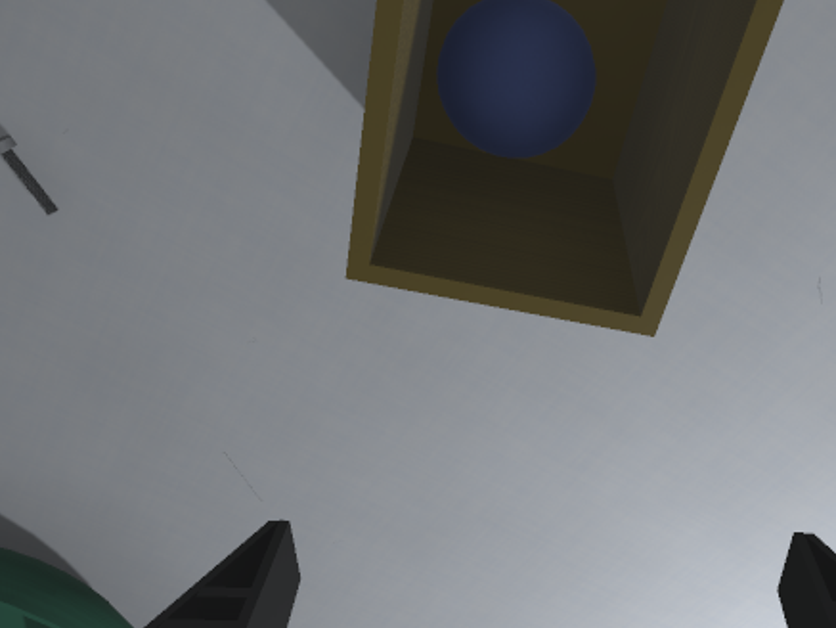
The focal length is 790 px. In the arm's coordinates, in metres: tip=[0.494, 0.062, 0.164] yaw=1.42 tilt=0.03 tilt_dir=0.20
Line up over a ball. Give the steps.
Ball: pixel (515, 75)
Where the gripper would land: (536, 185)
Offset right in the image ≈ -0.007 m
Offset up in the image ≈ 0.050 m
Image right, in the arm's axes = (cos(yaw), sin(yaw)) = (cos(1.42), sin(1.42)) = (0.150, 0.989)
Image up, in the arm's axes = (-sin(yaw), cos(yaw)) = (-0.989, 0.150)
Move = offset right × image right + offset up × image up = -0.007 × (0.150, 0.989) + 0.050 × (-0.989, 0.150) = (-0.051, 0.001) m
New position = tip + move = (0.494, 0.062) + (-0.051, 0.001) = (0.443, 0.063) m
Distance to move = √((-0.051)² + 0.001²) = 0.051 m
Lined up before the move (within 0.02 m)? 0.051 ≥ 0.02, so no
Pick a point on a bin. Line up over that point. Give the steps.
Bin: pixel (651, 10)
Where the gripper would land: (536, 185)
Offset right in the image ≈ 0.031 m
Offset up in the image ≈ 0.056 m
Image right, in the arm's axes = (cos(yaw), sin(yaw)) = (cos(1.42), sin(1.42)) = (0.150, 0.989)
Image up, in the arm's axes = (-sin(yaw), cos(yaw)) = (-0.989, 0.150)
Move = offset right × image right + offset up × image up = 0.031 × (0.150, 0.989) + 0.056 × (-0.989, 0.150) = (-0.051, 0.039) m
New position = tip + move = (0.494, 0.062) + (-0.051, 0.039) = (0.443, 0.101) m
Distance to move = √((-0.051)² + 0.039²) = 0.064 m
Lined up before the move (within 0.02 m)? 0.064 ≥ 0.02, so no
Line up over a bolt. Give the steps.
Bolt: pixel (22, 171)
Where the gripper would land: (536, 185)
Offset right in the image ≈ -0.163 m
Offset up in the image ≈ 0.003 m
Image right, in the arm's axes = (cos(yaw), sin(yaw)) = (cos(1.42), sin(1.42)) = (0.150, 0.989)
Image up, in the arm's axes = (-sin(yaw), cos(yaw)) = (-0.989, 0.150)
Move = offset right × image right + offset up × image up = -0.163 × (0.150, 0.989) + 0.003 × (-0.989, 0.150) = (-0.027, -0.161) m
New position = tip + move = (0.494, 0.062) + (-0.027, -0.161) = (0.467, -0.099) m
Distance to move = √((-0.027)² + (-0.161)²) = 0.163 m
Lined up before the move (within 0.02 m)? 0.163 ≥ 0.02, so no
